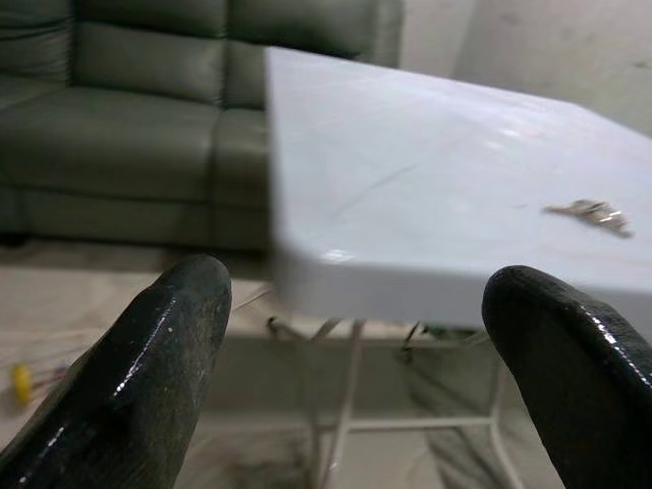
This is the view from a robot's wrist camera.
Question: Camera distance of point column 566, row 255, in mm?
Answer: 279 mm

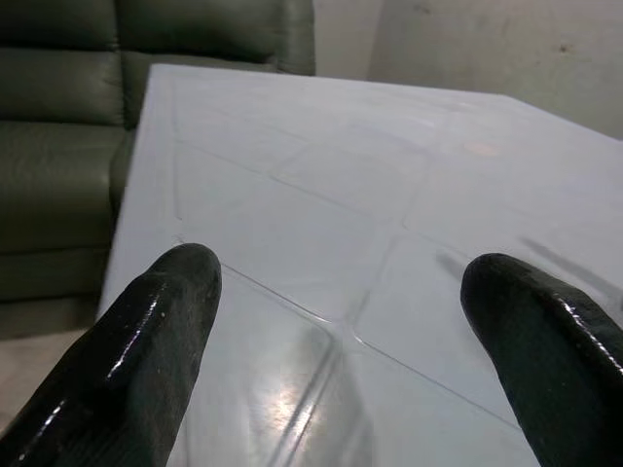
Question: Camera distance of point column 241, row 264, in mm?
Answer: 214 mm

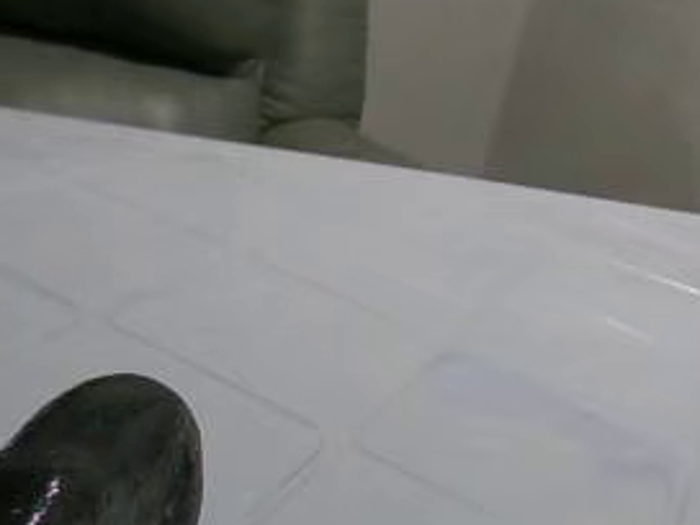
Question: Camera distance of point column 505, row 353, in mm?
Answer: 470 mm

